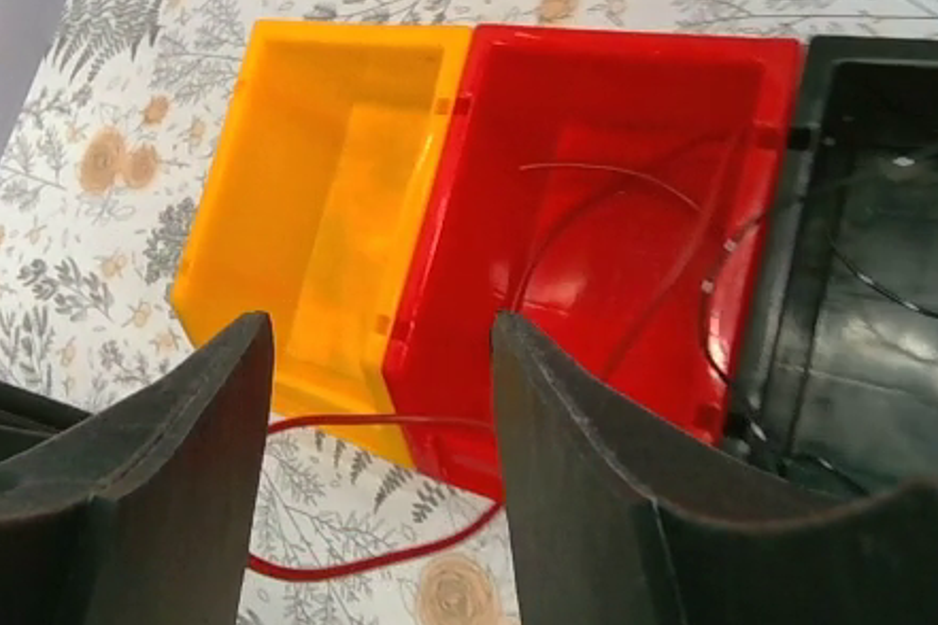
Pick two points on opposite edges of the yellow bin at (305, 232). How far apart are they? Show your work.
True span ≈ 16.7 cm
Edge pixels: (274, 388), (350, 26)
Apparent span = √((350 - 274)² + (388 - 26)²) = 370 px
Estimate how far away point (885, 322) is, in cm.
29.6
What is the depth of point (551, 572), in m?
0.09
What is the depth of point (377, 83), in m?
0.41
